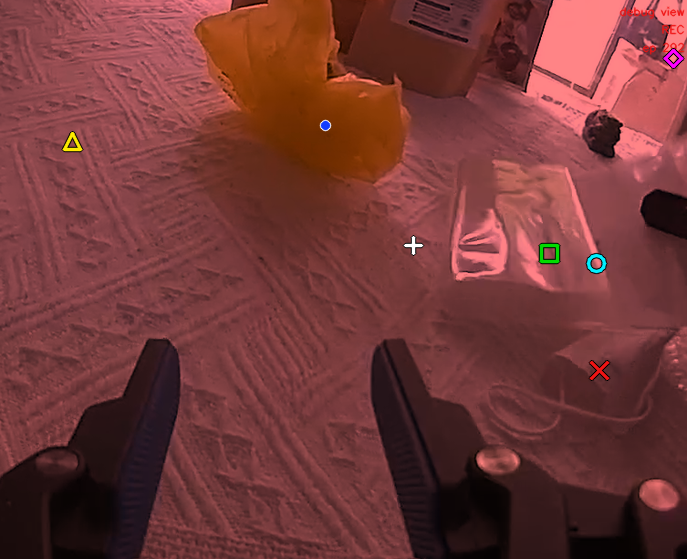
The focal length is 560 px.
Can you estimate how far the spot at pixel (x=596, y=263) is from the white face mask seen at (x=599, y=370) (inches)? 1.8 inches
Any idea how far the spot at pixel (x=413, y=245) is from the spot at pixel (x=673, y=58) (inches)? 92.2 inches
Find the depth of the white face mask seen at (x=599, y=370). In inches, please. 9.0 inches
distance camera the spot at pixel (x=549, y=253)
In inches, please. 9.3 inches
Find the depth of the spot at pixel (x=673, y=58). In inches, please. 76.3 inches
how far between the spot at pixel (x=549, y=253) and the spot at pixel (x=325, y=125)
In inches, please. 4.7 inches
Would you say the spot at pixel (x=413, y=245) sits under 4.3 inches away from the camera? No
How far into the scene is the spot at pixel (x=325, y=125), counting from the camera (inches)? 10.1 inches
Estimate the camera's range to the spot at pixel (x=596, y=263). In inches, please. 9.0 inches
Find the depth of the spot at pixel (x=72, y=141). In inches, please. 8.9 inches
